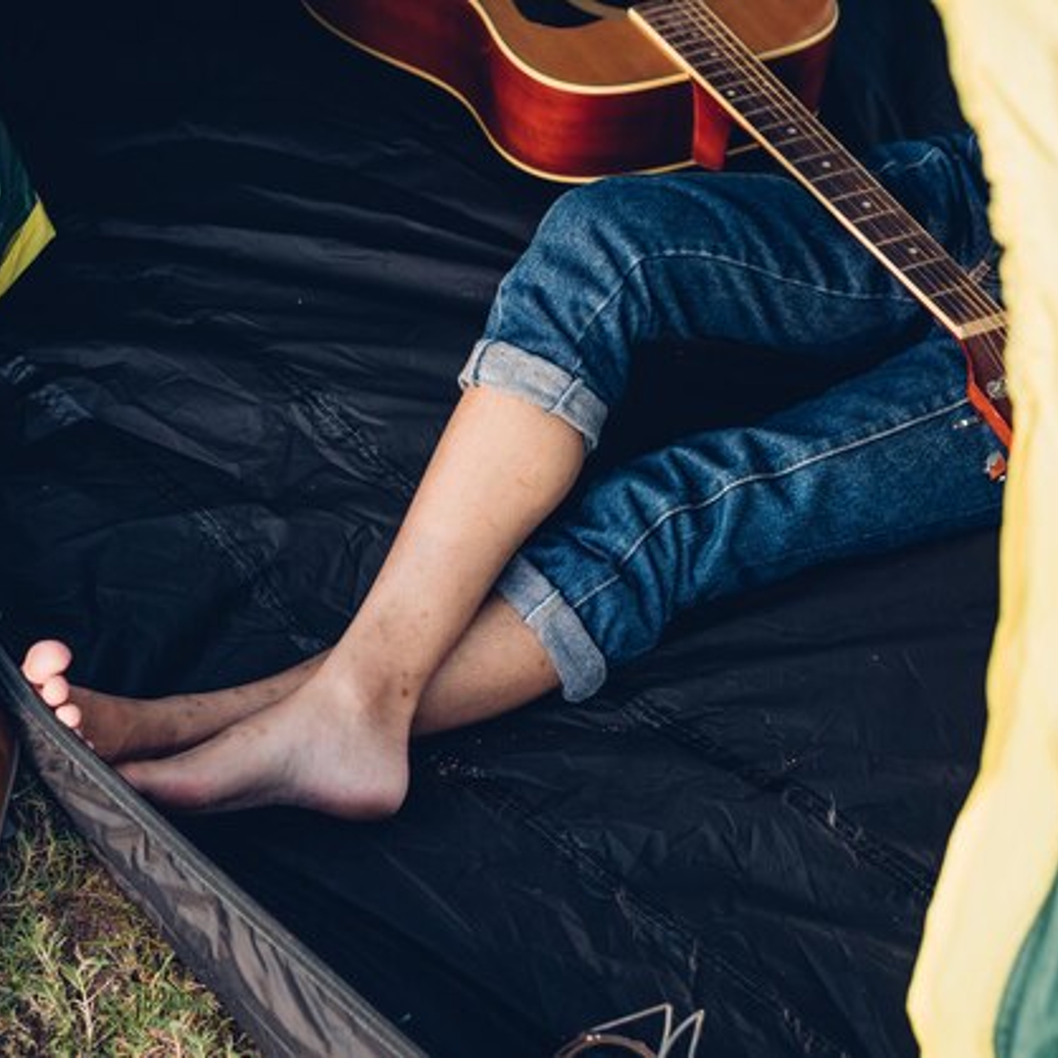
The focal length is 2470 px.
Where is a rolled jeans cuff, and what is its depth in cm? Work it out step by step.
Position in the image: (535, 385)
Edges: (472, 353), (606, 418)
Size in pixels = √((606 - 472)² + (418 - 353)²) = 149 px
Real size ≈ 10.4 cm
Distance = focal length · real size / size in pixels = 2470 · 10.4 / 149 = 172.4 cm
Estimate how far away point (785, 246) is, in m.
1.814
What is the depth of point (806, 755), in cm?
178.3
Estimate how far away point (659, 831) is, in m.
1.743
